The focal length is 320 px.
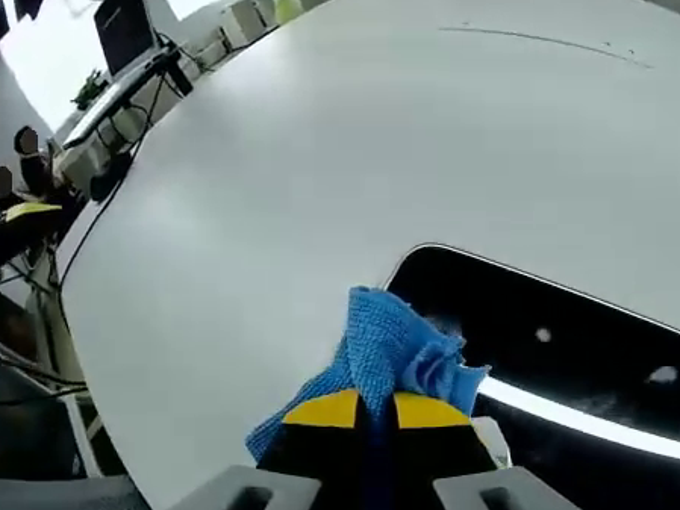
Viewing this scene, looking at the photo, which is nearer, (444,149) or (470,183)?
(470,183)

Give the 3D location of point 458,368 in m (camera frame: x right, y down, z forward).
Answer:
(0.044, 0.043, 0.108)

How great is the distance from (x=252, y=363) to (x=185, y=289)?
0.297 ft

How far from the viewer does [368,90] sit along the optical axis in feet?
0.950

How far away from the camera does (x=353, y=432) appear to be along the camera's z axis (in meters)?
0.078

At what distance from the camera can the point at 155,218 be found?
0.973ft

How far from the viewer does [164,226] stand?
0.279 m

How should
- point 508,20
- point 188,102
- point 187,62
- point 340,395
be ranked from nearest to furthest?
point 340,395, point 508,20, point 188,102, point 187,62

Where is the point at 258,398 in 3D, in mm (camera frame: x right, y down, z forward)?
(-44, 76, 152)

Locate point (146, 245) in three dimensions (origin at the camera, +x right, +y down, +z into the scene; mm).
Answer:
(-193, -8, 274)

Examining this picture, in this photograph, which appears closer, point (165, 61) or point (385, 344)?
point (385, 344)

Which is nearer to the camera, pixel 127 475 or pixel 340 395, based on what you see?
pixel 340 395

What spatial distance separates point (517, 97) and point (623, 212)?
0.139 metres

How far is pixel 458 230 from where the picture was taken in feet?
0.550

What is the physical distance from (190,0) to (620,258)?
208.92 inches

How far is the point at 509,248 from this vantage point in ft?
0.493

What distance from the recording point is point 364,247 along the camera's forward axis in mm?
183

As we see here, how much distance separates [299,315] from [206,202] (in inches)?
6.38

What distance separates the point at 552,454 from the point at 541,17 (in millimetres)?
554

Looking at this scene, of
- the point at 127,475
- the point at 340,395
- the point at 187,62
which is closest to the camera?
the point at 340,395

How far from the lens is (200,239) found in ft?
0.794

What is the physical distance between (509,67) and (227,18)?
4882mm

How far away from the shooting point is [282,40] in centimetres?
55.5
